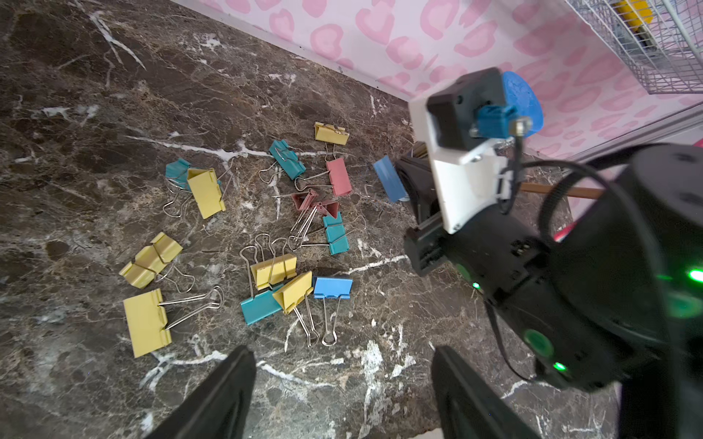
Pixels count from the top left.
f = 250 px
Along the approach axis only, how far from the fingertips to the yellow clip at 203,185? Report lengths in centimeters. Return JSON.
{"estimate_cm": 18.2}
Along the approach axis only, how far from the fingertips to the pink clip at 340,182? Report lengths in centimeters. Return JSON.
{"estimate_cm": 28.4}
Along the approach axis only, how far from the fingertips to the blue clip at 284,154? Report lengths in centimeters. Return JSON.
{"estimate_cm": 27.4}
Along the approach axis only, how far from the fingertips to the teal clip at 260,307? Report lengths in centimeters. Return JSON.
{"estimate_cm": 14.3}
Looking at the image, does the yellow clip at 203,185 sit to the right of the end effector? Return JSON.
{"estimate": false}
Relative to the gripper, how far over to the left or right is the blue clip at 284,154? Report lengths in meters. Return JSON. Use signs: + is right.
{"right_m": -0.080}
